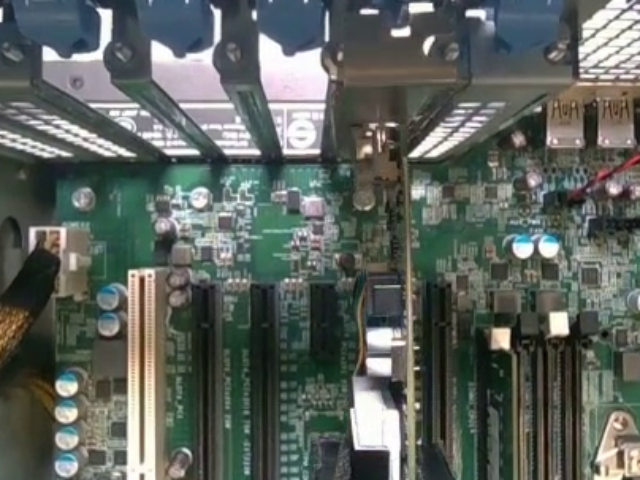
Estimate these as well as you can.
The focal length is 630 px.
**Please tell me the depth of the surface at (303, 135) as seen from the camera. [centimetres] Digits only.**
22

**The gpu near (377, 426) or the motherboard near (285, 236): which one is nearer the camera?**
gpu

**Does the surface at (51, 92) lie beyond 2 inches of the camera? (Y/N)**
Y

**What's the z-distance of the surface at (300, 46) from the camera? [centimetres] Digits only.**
11

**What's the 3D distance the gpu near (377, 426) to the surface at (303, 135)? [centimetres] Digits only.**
12

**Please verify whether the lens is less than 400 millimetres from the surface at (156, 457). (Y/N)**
Y

